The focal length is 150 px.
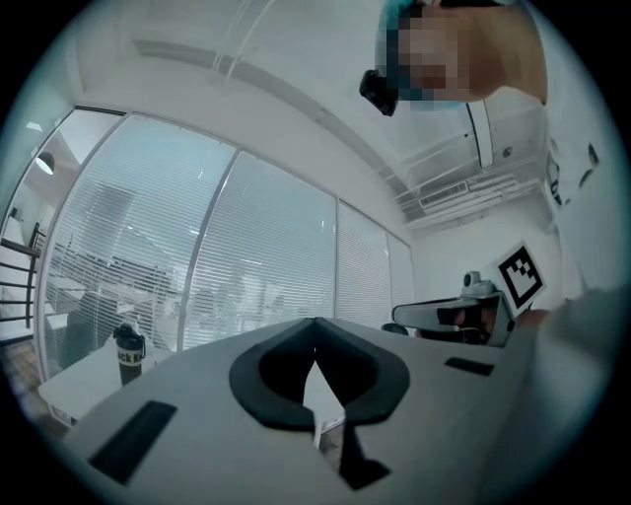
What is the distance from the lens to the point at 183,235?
678 mm

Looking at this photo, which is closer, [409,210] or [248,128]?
[248,128]

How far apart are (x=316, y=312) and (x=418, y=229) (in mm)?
3047

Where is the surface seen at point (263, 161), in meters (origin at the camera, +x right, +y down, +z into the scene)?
(-0.435, -0.753, 1.116)

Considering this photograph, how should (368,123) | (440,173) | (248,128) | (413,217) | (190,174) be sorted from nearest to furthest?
(190,174)
(248,128)
(368,123)
(440,173)
(413,217)

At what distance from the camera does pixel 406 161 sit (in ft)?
6.763

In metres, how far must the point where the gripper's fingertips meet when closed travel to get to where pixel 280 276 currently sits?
0.937

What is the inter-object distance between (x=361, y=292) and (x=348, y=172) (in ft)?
5.149

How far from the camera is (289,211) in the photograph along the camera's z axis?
3.841 feet

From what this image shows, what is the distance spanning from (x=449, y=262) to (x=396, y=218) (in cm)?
134.3

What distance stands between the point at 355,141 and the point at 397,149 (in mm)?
691

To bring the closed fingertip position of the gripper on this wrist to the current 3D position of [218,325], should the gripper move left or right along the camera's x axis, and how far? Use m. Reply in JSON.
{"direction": "left", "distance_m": 0.551}

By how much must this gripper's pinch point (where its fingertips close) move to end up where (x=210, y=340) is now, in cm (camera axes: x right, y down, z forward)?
(-58.6, 45.1, 53.7)

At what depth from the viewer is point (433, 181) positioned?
2.253 metres

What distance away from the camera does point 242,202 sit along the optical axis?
94.6 cm

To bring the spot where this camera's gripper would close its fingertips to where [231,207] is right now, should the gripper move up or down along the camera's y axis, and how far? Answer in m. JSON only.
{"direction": "up", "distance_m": 0.335}

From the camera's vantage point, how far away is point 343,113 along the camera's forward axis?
1.533m

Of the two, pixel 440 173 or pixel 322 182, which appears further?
pixel 440 173

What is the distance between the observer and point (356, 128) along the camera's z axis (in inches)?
67.66

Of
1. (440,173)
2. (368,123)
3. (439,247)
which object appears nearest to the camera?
(368,123)

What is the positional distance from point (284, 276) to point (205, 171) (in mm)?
923

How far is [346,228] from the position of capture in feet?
5.104

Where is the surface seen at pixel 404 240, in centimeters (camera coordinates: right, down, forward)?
(173.1, -18.8, 261.9)

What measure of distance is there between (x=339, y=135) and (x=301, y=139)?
0.877 metres

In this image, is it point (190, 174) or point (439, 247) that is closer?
point (190, 174)

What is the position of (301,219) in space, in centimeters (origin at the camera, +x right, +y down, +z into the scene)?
(-11.6, -25.5, 122.3)

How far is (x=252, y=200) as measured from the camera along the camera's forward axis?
3.273 feet
